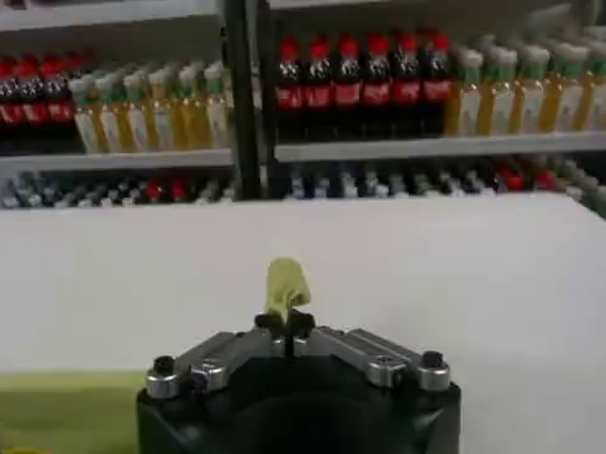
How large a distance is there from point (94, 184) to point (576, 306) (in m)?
1.340

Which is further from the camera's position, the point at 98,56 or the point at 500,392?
the point at 98,56

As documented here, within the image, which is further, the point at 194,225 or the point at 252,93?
the point at 252,93

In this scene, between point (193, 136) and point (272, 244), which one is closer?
point (272, 244)

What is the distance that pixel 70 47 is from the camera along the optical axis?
1.263m

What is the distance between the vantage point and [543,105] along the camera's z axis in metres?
1.023

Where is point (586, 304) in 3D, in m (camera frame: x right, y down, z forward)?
(0.252, 0.069, 0.378)

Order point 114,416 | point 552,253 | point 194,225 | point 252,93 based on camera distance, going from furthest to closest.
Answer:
1. point 252,93
2. point 194,225
3. point 552,253
4. point 114,416

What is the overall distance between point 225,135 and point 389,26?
586mm

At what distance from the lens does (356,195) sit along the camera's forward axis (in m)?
1.123

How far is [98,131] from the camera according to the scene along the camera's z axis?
1.078 m

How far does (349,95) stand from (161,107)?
0.487 metres

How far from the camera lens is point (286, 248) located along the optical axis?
47.8cm

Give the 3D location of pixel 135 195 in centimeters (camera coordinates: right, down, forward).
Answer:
(-50.9, -9.5, 120.5)

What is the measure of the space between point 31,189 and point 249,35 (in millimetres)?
861

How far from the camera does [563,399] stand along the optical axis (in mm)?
287

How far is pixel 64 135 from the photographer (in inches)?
43.22

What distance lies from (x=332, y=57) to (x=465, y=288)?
79.1 cm

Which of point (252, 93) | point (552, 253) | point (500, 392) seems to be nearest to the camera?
point (500, 392)

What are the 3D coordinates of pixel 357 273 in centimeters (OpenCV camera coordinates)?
(5.6, 4.8, 43.0)

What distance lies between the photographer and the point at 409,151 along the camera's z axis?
3.480 ft

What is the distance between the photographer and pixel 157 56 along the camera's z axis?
1.269m

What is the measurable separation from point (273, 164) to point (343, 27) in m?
0.489
